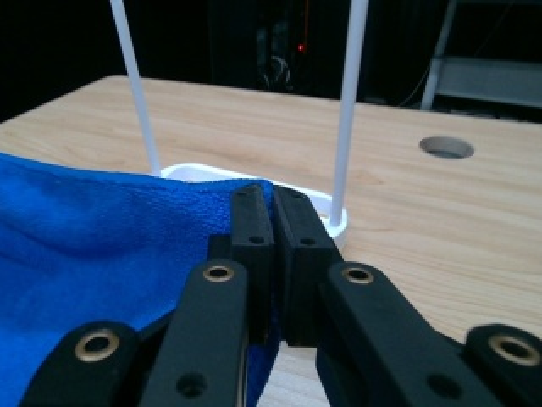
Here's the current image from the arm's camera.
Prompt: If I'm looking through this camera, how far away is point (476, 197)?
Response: Approx. 12.6 in

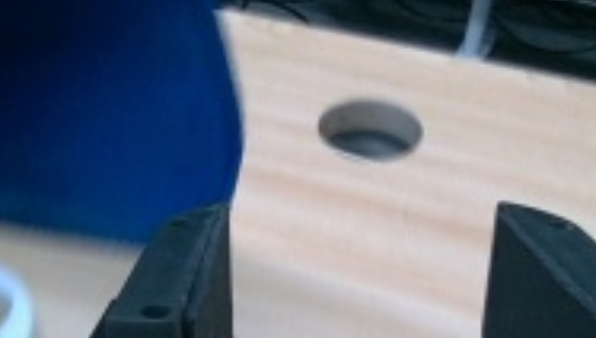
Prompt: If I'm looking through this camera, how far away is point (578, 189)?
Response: Approx. 11.9 in

